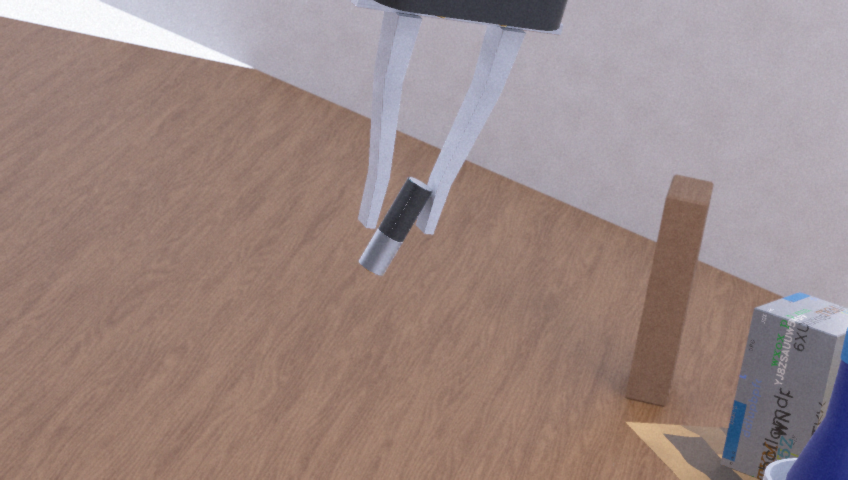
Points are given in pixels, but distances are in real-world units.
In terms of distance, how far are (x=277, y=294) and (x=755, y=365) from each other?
2.941 m

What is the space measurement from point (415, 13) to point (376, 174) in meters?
0.084

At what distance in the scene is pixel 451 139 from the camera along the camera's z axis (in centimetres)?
142.3

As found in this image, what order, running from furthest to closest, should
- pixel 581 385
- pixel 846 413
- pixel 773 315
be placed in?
pixel 581 385 > pixel 773 315 > pixel 846 413

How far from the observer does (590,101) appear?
5780mm

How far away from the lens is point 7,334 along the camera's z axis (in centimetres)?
448.9

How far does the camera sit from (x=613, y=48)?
5725mm

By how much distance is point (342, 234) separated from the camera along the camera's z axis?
210.54 inches

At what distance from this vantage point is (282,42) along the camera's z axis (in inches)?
253.38

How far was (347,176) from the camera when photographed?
5.751 metres

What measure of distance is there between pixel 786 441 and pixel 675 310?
2641mm

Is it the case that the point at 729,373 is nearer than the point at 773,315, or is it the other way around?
the point at 773,315

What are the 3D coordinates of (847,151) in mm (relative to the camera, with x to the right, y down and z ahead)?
(786, -164, 5327)

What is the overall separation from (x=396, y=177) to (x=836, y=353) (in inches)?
150.97

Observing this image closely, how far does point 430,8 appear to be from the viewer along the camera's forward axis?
4.465 feet

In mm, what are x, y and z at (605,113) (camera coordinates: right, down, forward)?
(364, -254, 5753)

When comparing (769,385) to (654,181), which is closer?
(769,385)
